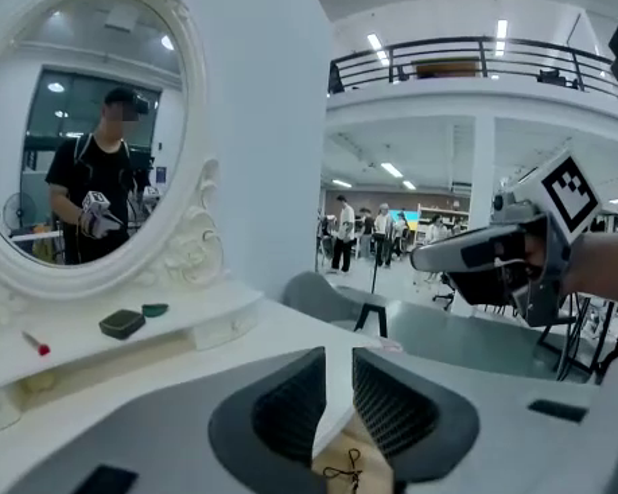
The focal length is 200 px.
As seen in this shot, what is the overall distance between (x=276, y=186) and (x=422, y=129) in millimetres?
2921

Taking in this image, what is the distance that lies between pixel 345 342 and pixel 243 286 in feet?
1.022

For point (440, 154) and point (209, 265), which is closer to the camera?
point (209, 265)

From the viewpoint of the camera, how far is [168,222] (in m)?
0.408

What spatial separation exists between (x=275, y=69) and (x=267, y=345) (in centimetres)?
82.7

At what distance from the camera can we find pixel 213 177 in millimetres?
479

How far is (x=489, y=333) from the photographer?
1.742m

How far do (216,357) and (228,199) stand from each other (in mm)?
390

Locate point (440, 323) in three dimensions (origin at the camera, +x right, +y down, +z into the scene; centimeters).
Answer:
(157.8, 93.7, 205.6)

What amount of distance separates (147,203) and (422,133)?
349.3 centimetres

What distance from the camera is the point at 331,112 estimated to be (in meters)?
2.744

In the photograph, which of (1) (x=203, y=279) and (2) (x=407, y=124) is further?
(2) (x=407, y=124)

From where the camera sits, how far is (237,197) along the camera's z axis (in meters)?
0.560

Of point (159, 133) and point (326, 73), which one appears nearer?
point (159, 133)

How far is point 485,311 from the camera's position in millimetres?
2192

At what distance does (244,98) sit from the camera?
0.502 metres

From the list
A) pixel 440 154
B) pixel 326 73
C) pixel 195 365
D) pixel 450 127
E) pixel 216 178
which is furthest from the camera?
pixel 440 154

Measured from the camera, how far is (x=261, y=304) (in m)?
0.635

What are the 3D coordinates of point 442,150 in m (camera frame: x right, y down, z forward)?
(2.402, -1.817, 3.058)

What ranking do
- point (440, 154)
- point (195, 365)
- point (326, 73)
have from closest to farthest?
point (195, 365) → point (326, 73) → point (440, 154)

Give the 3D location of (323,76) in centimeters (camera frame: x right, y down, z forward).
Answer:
(4.9, -79.7, 78.4)

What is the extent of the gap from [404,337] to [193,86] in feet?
7.735

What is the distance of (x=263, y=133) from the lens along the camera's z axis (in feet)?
1.933
